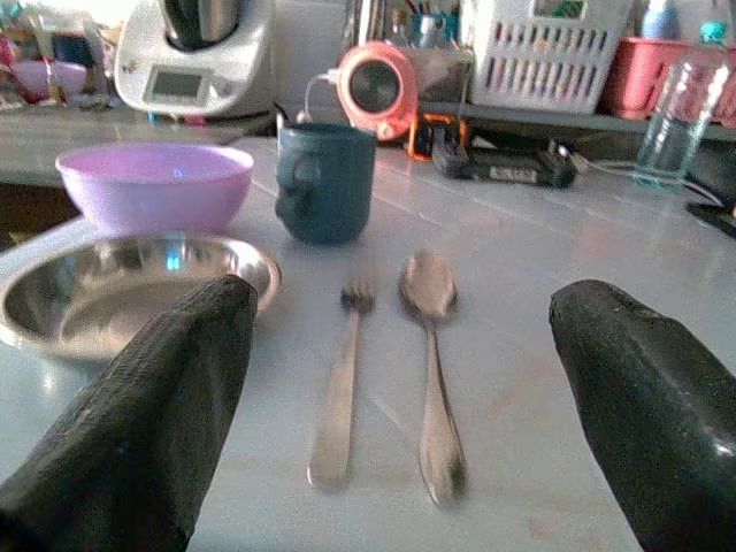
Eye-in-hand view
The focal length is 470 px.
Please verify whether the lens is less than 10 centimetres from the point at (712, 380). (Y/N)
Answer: Y
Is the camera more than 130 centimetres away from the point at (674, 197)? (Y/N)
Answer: N
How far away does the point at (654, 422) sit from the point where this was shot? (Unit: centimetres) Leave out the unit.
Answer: 6.4
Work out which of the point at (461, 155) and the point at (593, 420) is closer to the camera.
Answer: point at (593, 420)
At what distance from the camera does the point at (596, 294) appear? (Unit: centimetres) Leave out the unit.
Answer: 8.7
